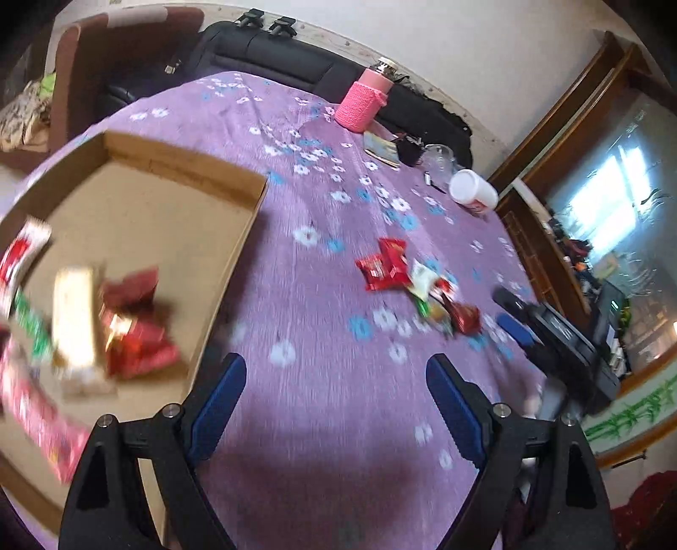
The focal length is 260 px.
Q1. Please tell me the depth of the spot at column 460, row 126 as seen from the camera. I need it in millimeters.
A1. 1282 millimeters

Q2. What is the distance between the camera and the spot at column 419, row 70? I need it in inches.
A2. 45 inches

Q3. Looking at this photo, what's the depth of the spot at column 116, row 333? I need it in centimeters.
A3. 10 centimeters

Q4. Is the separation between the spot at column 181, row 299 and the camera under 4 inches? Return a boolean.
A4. false

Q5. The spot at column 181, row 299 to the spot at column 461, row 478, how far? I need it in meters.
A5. 0.28 meters

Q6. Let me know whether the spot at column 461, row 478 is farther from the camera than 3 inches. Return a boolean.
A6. true

